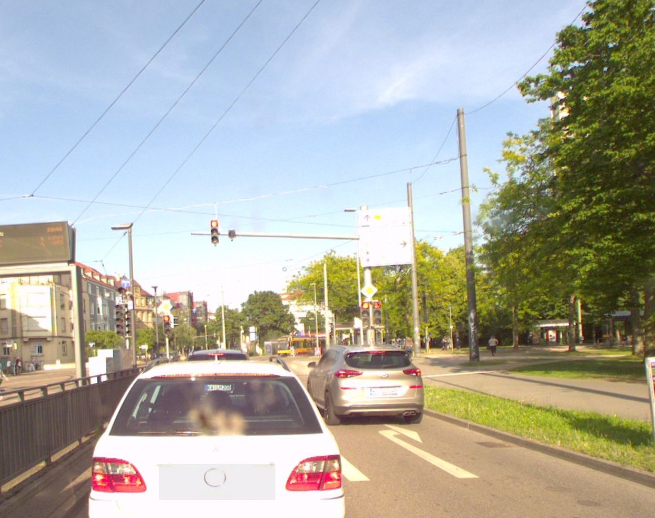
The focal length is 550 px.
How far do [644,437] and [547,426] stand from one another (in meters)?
1.57

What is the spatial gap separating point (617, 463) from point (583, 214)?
10.1 m

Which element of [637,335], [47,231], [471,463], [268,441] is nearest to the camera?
[268,441]

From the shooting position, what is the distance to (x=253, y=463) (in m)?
3.26

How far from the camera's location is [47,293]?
69.3 meters

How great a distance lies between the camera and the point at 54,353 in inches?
2729

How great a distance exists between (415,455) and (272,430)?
204 inches

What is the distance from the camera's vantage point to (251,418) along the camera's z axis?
3540 mm

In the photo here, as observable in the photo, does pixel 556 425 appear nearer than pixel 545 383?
Yes

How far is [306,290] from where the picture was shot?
236ft

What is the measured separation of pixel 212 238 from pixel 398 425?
1053 cm

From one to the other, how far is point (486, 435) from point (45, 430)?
7.40 m

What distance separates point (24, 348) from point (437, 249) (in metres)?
53.4

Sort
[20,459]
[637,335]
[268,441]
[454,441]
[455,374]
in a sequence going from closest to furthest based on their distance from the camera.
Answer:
1. [268,441]
2. [20,459]
3. [454,441]
4. [455,374]
5. [637,335]

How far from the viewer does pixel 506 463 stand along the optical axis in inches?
294

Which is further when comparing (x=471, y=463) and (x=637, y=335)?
(x=637, y=335)

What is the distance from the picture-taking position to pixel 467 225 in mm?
32387

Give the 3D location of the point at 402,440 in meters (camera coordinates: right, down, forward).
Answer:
(1.20, 3.00, 9.23)

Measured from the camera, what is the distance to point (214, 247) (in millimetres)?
19361

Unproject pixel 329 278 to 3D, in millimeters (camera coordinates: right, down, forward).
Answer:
(-277, 2545, 69624)

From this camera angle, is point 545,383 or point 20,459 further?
point 545,383

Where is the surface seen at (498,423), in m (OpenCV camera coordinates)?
(2.93, 2.92, 10.18)

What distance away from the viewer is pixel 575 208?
1720cm
